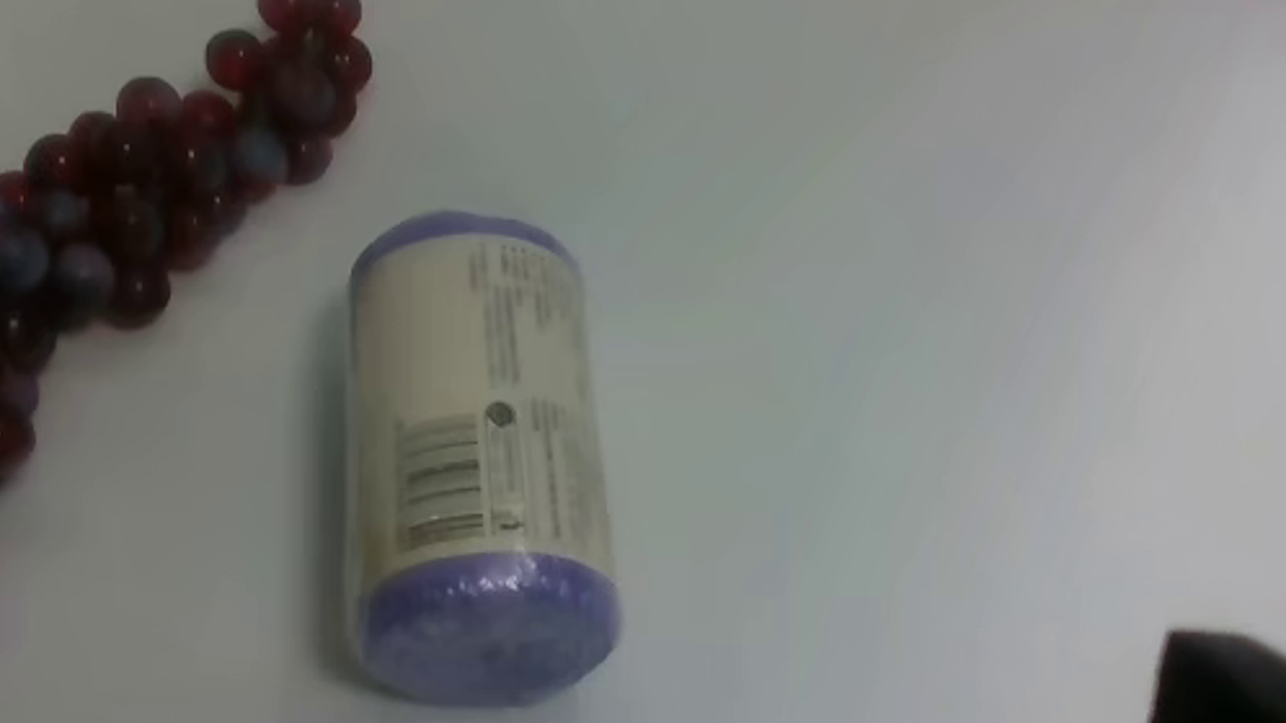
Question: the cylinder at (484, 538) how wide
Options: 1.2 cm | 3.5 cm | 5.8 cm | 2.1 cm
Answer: 5.8 cm

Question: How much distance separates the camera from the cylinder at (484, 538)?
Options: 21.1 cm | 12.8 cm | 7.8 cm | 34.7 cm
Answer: 34.7 cm

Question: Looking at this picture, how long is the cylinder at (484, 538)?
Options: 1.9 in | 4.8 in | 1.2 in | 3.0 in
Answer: 4.8 in

